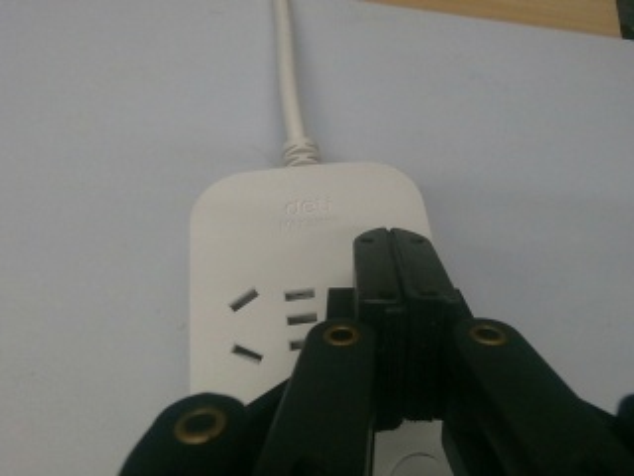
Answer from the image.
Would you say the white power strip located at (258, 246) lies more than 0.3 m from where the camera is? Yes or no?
No.
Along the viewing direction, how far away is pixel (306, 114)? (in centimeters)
Approximately 17.2 cm.
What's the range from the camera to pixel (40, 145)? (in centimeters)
Approximately 17.0 cm.
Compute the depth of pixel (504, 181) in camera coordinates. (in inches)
Approximately 6.5 in.
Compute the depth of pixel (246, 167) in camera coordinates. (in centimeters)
Approximately 16.3 cm.
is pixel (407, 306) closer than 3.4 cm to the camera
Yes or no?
No.
